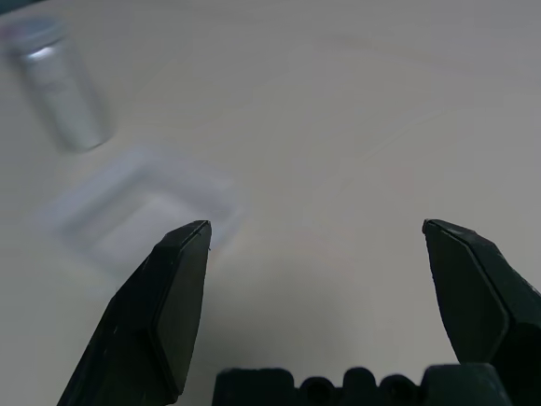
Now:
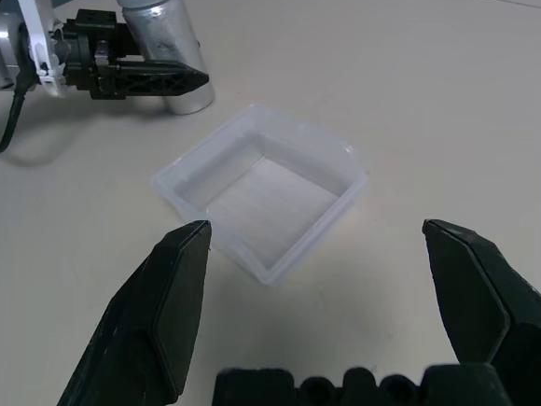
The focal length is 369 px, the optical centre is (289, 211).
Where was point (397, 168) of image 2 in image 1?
[275, 197]
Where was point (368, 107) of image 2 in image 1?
[255, 143]
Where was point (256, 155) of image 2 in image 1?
[147, 189]
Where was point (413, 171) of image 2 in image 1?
[288, 199]
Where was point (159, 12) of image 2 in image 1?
[46, 54]
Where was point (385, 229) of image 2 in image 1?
[261, 252]
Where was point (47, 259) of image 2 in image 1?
out of view
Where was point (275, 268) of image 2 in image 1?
hidden
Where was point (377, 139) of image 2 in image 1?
[260, 172]
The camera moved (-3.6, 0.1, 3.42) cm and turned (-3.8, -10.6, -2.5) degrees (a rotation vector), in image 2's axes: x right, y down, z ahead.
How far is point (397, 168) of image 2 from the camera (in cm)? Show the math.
In image 1: (275, 197)
Lens distortion: small
With the camera's turn undone = (275, 197) rotated by (3.8, 10.6, 2.5) degrees = (345, 173)
Parallax in x = 345 - 397 = -52 px
Pixels from centre = 345 - 289 = 56 px
Depth = (focal length * move right - pixels from centre * move ahead) / parallax = (369 * (-3.6) - 56 * 3.42) / (-52) = (-1328.4 - 191.52) / (-52) = -1519.92 / (-52) = 29.2 cm
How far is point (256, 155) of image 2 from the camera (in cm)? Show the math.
In image 1: (147, 189)
Lens distortion: small
With the camera's turn undone = (147, 189) rotated by (3.8, 10.6, 2.5) degrees = (222, 162)
Parallax in x = 222 - 256 = -34 px
Pixels from centre = 222 - 289 = -67 px
Depth = (focal length * move right - pixels from centre * move ahead) / parallax = (369 * (-3.6) - (-67) * 3.42) / (-34) = (-1328.4 - (-229.14)) / (-34) = -1099.26 / (-34) = 32.3 cm
